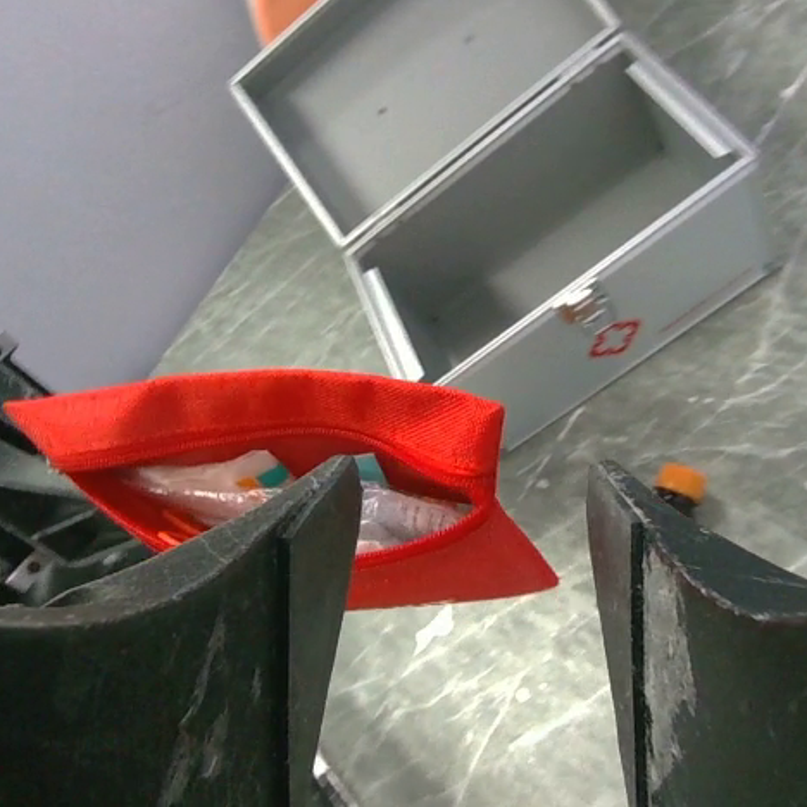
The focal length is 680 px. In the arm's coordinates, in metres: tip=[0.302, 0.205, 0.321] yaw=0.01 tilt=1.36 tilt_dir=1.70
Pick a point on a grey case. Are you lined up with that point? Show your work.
Grey case: at (540, 237)
Going straight down, the gripper lands at: (740, 624)
Offset right in the picture ≈ -0.117 m
Offset up in the picture ≈ 0.315 m
Picture right, in the arm's axes = (cos(yaw), sin(yaw)) = (cos(0.01), sin(0.01)) = (1.000, 0.010)
Picture up, in the arm's axes = (-sin(yaw), cos(yaw)) = (-0.010, 1.000)
Move = offset right * picture right + offset up * picture up = -0.117 * (1.000, 0.010) + 0.315 * (-0.010, 1.000) = (-0.120, 0.314) m
New position = tip + move = (0.302, 0.205) + (-0.120, 0.314) = (0.182, 0.519) m
Length of the move = sqrt((-0.120)^2 + 0.314^2) = 0.336 m
Lined up (within 0.02 m)? 0.336 >= 0.02, so no
